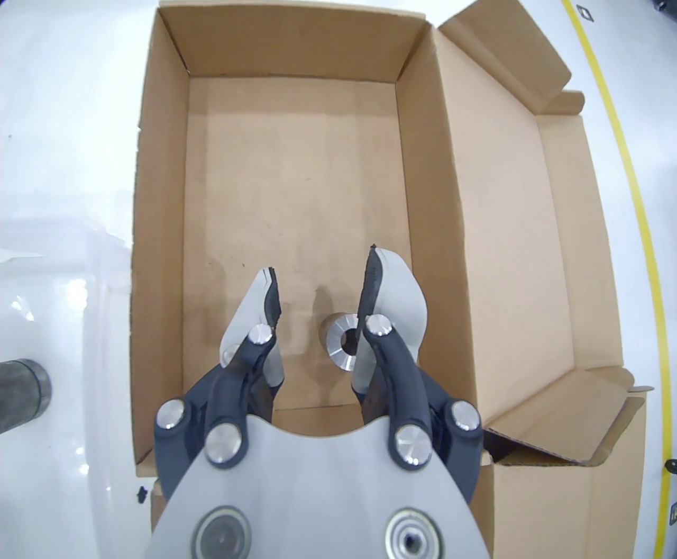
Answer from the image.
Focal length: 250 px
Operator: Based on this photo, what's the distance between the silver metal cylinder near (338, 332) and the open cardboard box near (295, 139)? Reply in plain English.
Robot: The silver metal cylinder near (338, 332) and the open cardboard box near (295, 139) sit about 17.9cm from each other.
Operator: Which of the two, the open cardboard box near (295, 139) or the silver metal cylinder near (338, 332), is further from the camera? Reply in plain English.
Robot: From the camera's viewpoint, the farther of the open cardboard box near (295, 139) and the silver metal cylinder near (338, 332) is the open cardboard box.
